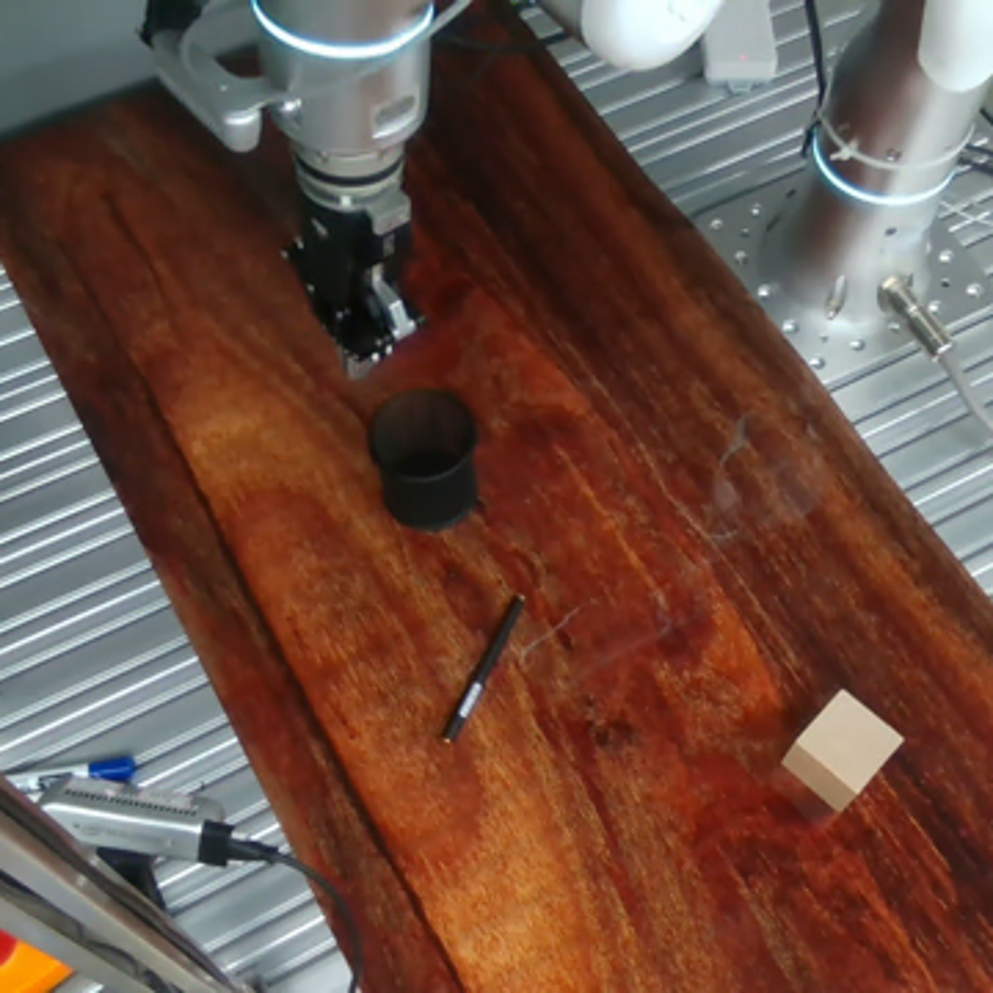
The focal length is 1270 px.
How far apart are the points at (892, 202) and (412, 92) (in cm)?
49.7
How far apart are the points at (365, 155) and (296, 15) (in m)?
0.10
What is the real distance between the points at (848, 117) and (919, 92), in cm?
7.4
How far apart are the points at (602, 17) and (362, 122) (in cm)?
16.3
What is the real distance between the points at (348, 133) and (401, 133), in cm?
3.4
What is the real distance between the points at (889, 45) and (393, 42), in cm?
43.5
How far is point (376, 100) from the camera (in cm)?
72.7
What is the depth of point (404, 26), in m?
0.70
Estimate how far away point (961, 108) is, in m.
0.99
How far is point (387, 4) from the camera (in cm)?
67.9
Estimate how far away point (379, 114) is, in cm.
73.6
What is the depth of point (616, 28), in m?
0.66
